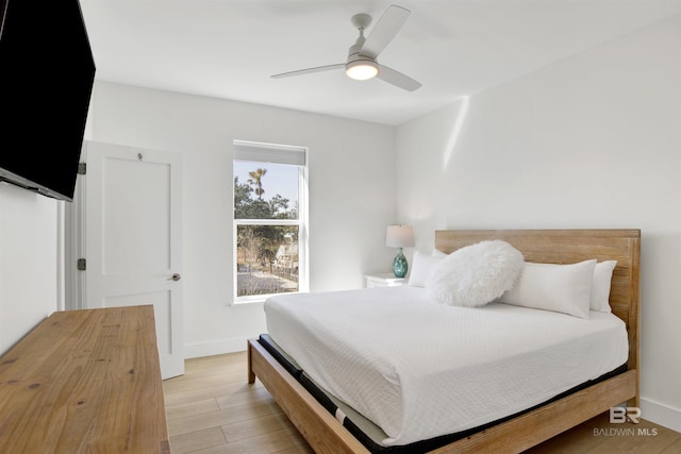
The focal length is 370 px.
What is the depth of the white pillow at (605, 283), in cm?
242.0
